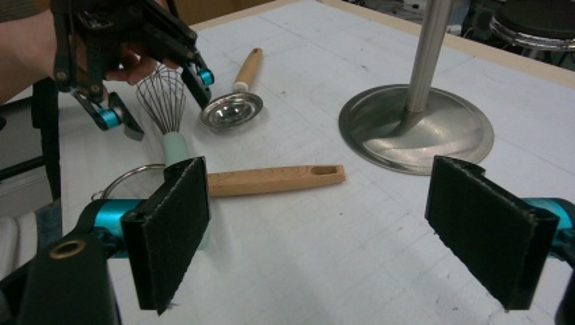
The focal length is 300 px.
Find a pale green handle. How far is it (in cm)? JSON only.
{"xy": [174, 145], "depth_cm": 26.4}
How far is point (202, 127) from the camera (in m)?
0.336
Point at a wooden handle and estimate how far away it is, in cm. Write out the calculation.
Pixel: (262, 180)
Edges: (275, 168), (277, 191)
Span in the image = √((277 - 275)² + (191 - 168)²) = 23 px
Actual span ≈ 1.9 cm
Depth = focal length × actual span / span in the image = 300 × 1.9 / 23 = 24.8 cm
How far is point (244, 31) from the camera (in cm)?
54.1
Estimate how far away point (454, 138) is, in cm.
26.8
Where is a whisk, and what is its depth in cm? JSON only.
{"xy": [160, 88], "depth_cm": 41.2}
